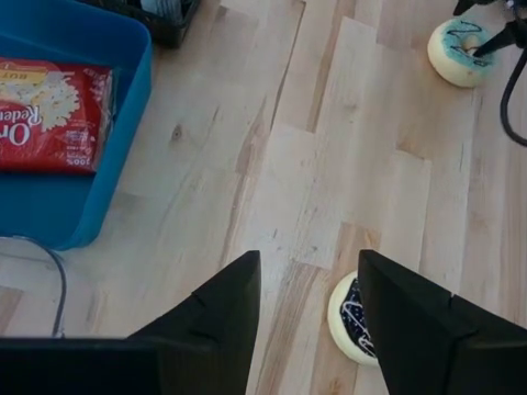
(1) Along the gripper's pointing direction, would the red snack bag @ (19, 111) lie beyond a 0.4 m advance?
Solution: no
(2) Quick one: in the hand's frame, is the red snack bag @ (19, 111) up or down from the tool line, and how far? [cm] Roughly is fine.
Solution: You'd move 3 cm up.
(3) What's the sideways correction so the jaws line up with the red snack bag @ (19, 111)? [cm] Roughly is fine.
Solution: 22 cm to the left, approximately.
